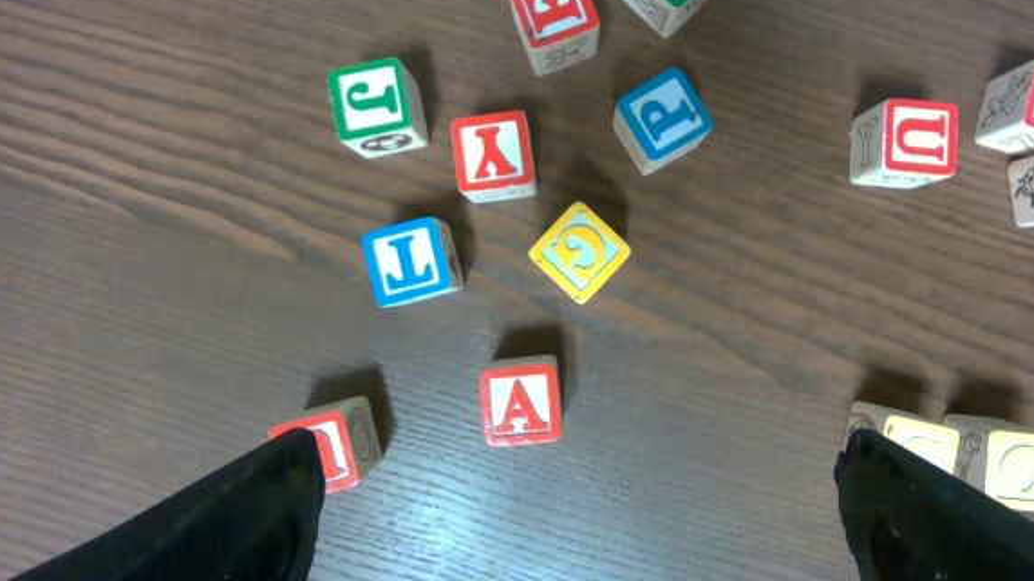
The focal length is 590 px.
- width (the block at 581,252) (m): 0.030
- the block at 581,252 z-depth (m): 0.232
